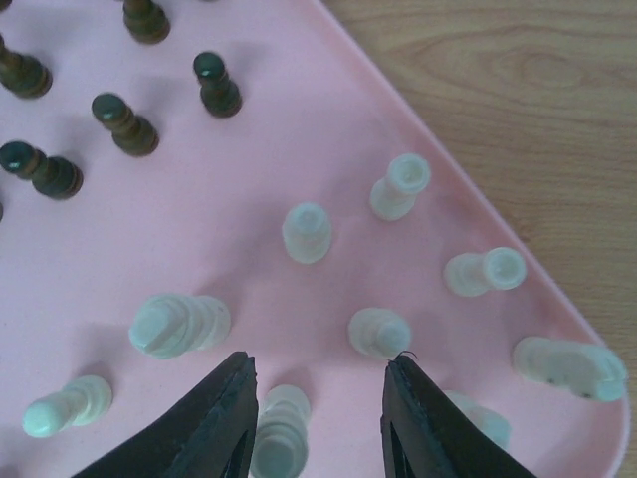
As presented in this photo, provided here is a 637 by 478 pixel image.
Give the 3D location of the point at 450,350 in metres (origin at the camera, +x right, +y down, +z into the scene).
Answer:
(0.048, 0.041, 0.143)

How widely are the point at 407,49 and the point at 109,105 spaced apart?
0.121m

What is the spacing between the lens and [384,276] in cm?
14.7

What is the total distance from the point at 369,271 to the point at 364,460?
0.217 feet

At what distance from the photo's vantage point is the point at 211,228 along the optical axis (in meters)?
0.149

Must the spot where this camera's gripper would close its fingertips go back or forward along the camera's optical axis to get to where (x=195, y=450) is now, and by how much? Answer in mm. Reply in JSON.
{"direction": "back", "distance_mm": 38}

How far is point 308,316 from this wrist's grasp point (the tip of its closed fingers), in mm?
49

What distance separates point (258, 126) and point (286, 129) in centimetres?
1.1

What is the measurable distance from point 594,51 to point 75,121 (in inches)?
8.80

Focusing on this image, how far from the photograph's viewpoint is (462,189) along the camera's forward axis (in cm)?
14.5

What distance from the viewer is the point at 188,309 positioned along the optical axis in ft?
0.327

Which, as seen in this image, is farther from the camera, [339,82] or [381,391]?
[339,82]

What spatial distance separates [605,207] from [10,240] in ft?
0.768

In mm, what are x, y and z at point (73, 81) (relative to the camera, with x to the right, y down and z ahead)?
(-100, -64, 158)

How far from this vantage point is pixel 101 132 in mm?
154

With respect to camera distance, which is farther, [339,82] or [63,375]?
[339,82]

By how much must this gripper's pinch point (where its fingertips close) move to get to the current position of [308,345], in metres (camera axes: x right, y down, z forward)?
(-0.005, 0.005, 0.047)

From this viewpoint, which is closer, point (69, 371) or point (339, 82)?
point (69, 371)

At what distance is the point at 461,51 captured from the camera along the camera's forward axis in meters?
0.169

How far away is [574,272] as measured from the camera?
0.153 meters

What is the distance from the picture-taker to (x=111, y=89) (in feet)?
0.518

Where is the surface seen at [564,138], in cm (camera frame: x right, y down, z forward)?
(10.4, -4.2, 16.3)

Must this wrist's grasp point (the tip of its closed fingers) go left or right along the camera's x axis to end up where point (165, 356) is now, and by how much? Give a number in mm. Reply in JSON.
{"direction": "left", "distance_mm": 39}

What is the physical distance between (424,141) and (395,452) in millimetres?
107

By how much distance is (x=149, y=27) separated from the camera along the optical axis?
15.6 cm
